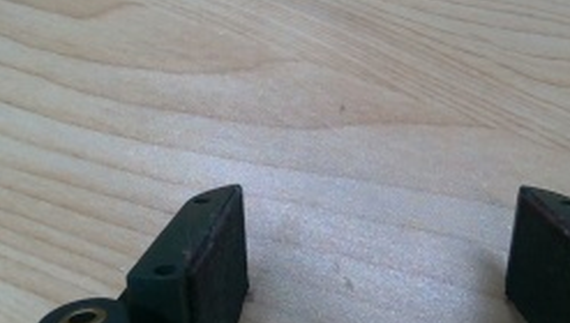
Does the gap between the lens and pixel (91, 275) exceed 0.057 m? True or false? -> true
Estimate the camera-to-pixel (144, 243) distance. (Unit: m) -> approx. 0.12 m
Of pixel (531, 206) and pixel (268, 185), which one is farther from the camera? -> pixel (268, 185)
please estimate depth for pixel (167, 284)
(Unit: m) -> approx. 0.07 m
